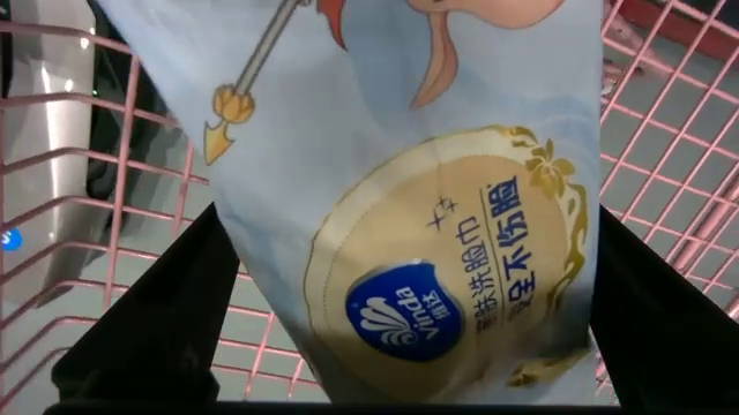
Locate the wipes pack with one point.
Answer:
(439, 173)

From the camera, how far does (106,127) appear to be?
551mm

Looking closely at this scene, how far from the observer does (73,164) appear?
54.1cm

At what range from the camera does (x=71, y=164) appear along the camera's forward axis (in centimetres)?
54.0

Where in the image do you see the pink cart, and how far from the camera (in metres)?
(81, 185), 0.560 metres

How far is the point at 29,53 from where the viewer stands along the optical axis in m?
0.484

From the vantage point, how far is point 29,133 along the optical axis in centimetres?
51.2

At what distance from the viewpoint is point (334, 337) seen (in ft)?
0.258
